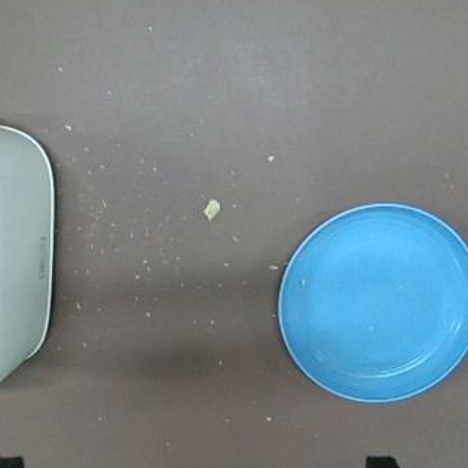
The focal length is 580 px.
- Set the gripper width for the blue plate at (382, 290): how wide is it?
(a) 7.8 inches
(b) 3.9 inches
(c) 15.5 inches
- (a) 7.8 inches
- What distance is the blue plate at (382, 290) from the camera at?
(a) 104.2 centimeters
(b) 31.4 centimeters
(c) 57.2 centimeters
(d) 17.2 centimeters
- (c) 57.2 centimeters
